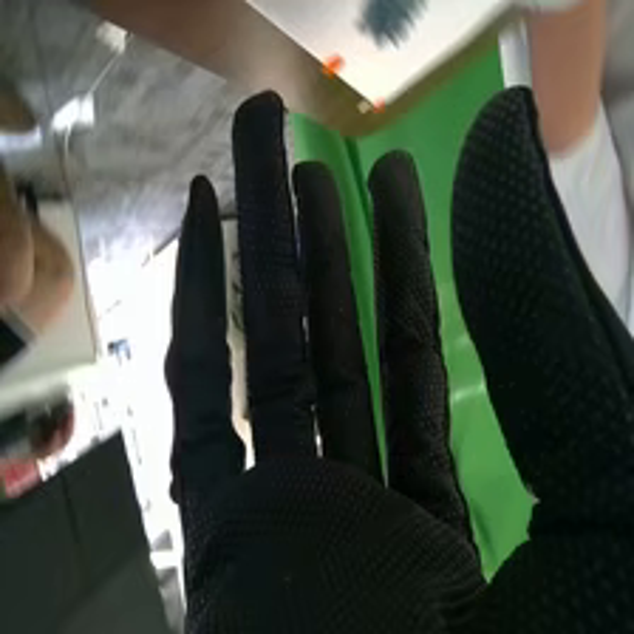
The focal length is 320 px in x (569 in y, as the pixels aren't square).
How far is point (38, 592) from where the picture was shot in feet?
1.773

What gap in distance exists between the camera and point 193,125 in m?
1.776

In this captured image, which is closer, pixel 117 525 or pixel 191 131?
pixel 117 525

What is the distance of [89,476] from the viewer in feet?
2.040

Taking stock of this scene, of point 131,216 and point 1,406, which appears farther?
point 131,216

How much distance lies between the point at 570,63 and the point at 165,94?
159.9cm

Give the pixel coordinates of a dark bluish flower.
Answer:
(389, 18)

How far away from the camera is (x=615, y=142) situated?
1.492 feet

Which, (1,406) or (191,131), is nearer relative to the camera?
(1,406)

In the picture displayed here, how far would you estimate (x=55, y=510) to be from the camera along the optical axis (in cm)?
57.5

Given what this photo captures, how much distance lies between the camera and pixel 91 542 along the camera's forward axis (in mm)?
605

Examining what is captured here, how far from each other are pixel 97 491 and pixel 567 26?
2.851 feet

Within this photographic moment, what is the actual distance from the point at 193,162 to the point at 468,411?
179.3cm

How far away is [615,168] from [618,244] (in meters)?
0.063

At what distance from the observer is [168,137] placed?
176.1 cm

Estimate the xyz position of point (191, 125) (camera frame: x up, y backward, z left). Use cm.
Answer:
(58.9, -176.4, 71.5)

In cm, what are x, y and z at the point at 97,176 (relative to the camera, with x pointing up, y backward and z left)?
(42.8, -174.6, 122.6)

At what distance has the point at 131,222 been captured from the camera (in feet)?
7.575
